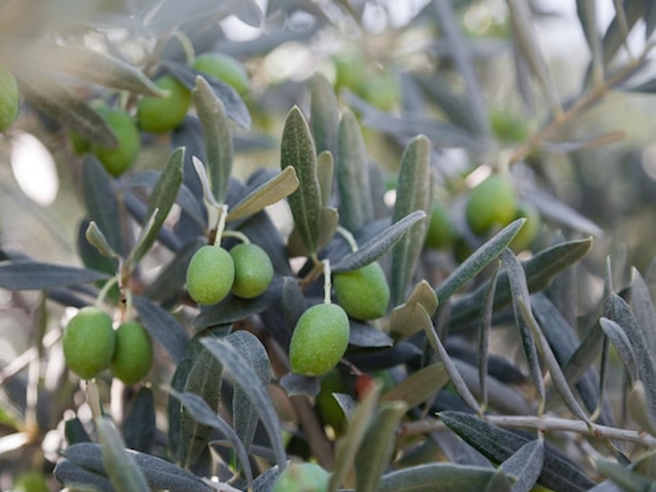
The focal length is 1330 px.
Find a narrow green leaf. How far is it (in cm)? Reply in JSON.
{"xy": [406, 207], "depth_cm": 40.9}
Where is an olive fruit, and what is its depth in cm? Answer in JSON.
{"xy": [318, 340], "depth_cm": 37.5}
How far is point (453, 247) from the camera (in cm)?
53.7
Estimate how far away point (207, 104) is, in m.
0.400
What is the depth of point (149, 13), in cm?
44.7
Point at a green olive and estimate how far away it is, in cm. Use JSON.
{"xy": [89, 342], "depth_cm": 40.4}
